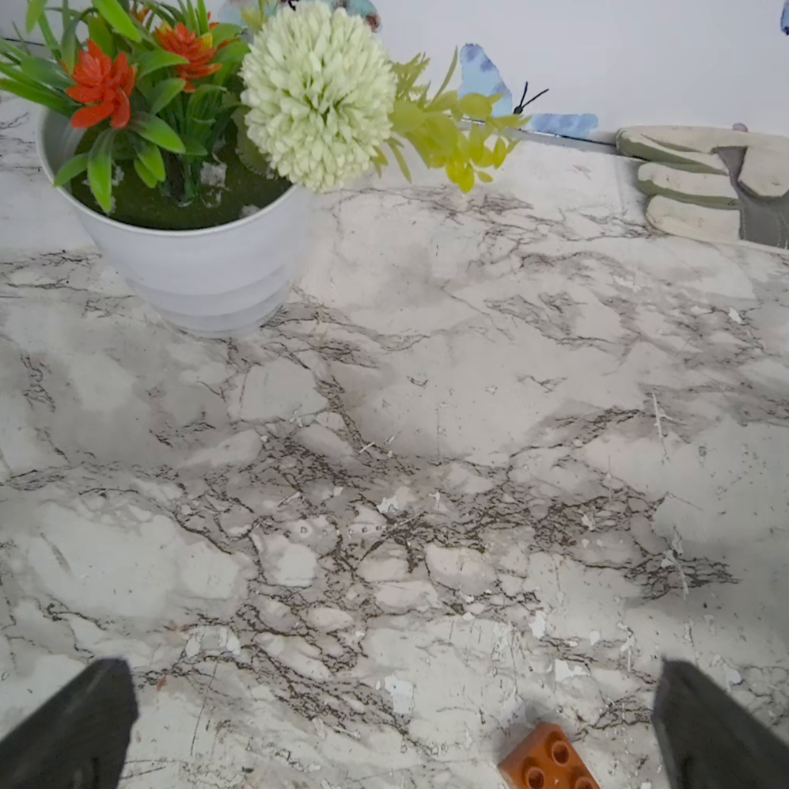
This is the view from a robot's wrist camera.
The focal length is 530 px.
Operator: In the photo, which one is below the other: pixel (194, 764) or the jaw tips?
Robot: Pixel (194, 764).
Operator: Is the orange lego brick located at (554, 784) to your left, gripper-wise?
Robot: No.
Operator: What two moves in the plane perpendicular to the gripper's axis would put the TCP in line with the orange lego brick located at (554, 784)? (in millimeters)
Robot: 76 to the right, 172 down
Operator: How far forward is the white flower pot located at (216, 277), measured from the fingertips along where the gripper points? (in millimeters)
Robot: 190
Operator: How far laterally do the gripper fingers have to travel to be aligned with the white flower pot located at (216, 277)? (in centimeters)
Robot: 8.2 to the left
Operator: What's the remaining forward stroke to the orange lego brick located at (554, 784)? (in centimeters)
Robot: 7.5
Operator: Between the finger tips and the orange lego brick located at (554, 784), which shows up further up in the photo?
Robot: The finger tips.
